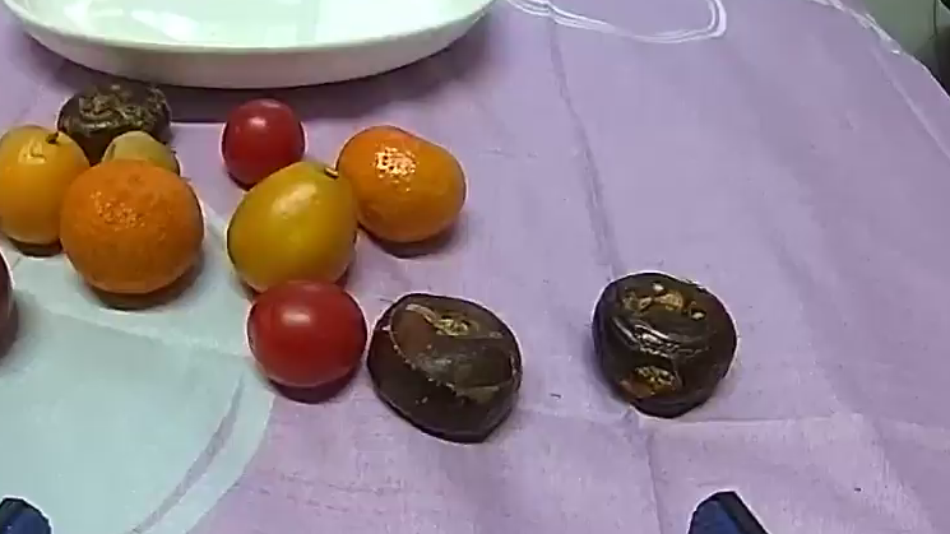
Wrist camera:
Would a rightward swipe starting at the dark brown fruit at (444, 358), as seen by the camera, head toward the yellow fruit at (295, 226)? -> no
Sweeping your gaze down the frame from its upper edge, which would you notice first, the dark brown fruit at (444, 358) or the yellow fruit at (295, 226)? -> the yellow fruit
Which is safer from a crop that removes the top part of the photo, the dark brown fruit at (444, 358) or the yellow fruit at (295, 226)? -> the dark brown fruit
